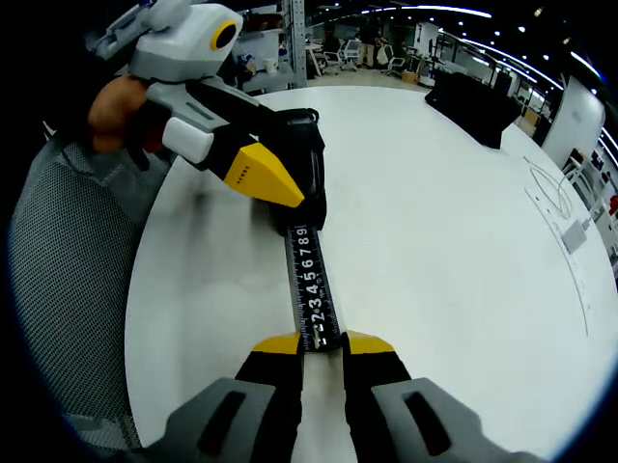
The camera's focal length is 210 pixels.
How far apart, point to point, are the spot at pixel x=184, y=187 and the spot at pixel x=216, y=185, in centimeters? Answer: Approximately 5.4 centimeters.
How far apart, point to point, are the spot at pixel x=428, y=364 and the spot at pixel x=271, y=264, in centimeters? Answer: Approximately 13.9 centimeters.
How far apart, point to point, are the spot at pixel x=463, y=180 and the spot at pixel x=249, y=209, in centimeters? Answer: Approximately 26.2 centimeters.
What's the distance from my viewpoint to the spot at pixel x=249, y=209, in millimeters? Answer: 189 millimeters.
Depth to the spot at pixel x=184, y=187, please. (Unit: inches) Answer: Looks like 8.6 inches.
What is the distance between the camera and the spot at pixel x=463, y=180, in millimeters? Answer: Its depth is about 211 millimeters.
